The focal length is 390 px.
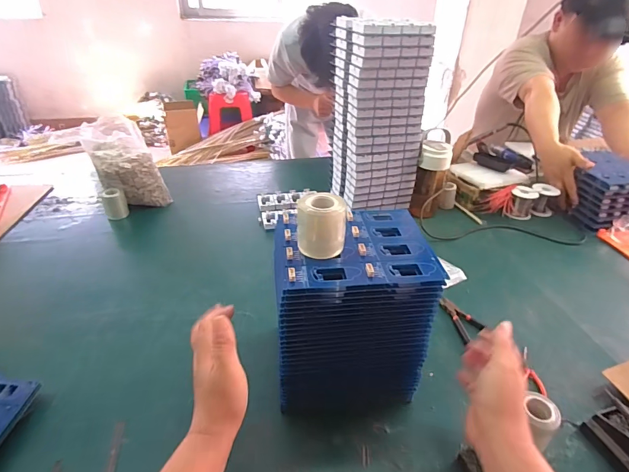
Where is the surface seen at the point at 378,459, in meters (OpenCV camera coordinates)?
(0.082, 0.286, 0.496)

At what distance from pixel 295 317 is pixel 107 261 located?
24.00 inches

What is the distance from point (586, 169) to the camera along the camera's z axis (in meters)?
0.95

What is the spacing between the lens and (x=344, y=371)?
52.5 cm

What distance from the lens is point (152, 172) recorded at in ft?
3.16

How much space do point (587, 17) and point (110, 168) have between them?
1.38 metres

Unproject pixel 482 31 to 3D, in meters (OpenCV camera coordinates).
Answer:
(0.986, -1.196, 2.276)

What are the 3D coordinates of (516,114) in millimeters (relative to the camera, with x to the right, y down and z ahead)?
(667, -401, 1286)

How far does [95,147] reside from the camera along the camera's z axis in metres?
0.93

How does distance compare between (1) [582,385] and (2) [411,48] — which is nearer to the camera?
(1) [582,385]

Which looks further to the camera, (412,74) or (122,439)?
(412,74)

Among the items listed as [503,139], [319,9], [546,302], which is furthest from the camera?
[503,139]

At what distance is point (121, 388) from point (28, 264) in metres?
0.45

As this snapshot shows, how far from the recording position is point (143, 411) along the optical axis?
550mm

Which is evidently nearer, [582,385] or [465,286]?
[582,385]

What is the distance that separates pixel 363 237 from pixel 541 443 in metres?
0.33

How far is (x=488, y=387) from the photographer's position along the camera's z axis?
0.39m

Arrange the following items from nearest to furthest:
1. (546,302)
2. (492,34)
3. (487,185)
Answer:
1. (546,302)
2. (487,185)
3. (492,34)

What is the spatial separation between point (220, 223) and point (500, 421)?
770 mm

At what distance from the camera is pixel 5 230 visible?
90.4cm

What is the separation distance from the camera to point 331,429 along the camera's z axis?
52.5 cm

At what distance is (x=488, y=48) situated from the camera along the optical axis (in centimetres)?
231.8

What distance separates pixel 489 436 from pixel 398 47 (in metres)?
0.69
